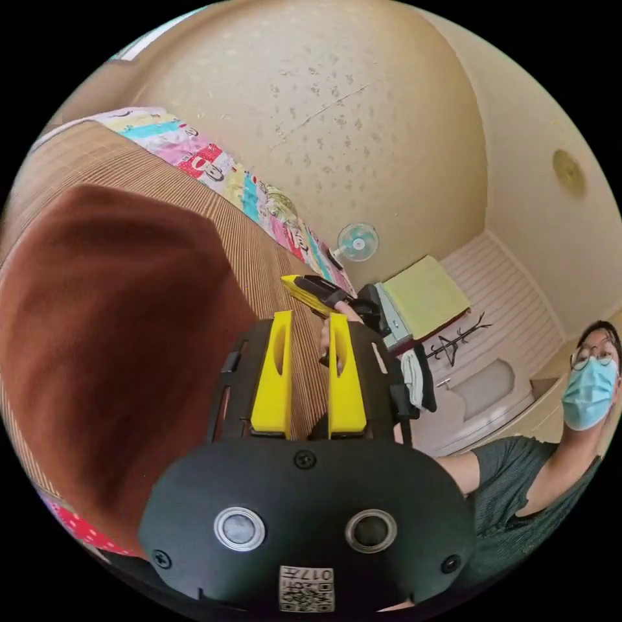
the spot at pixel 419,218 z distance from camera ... 1902mm
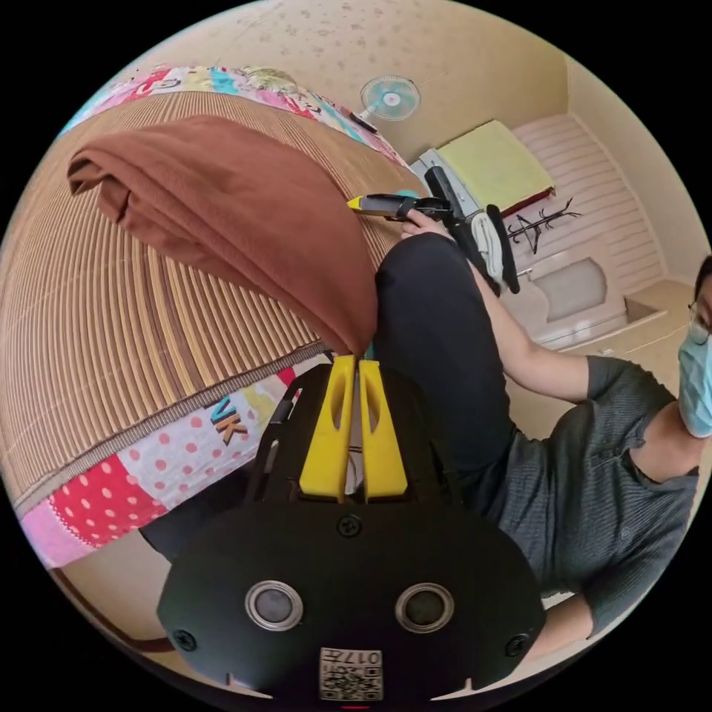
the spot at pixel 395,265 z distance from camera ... 295mm
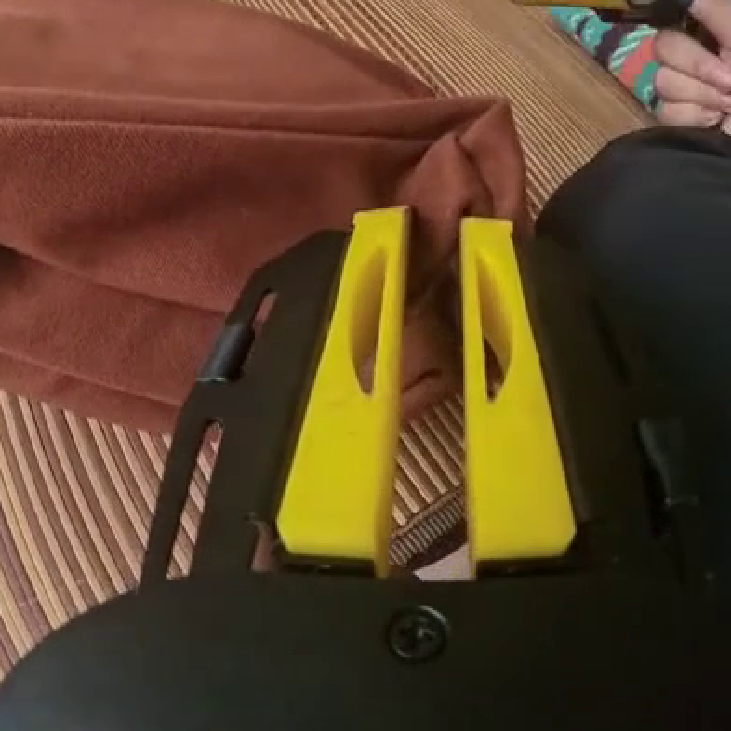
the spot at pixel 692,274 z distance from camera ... 205mm
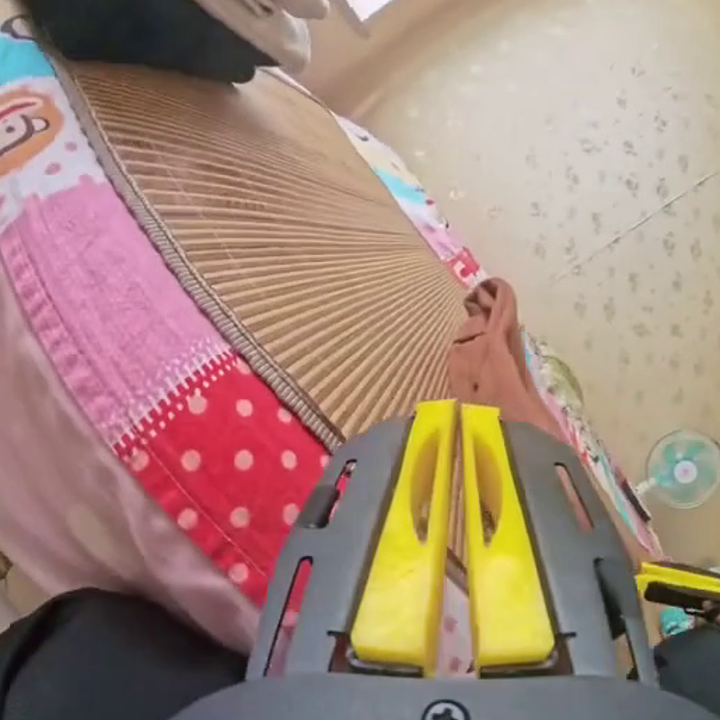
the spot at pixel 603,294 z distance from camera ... 1706mm
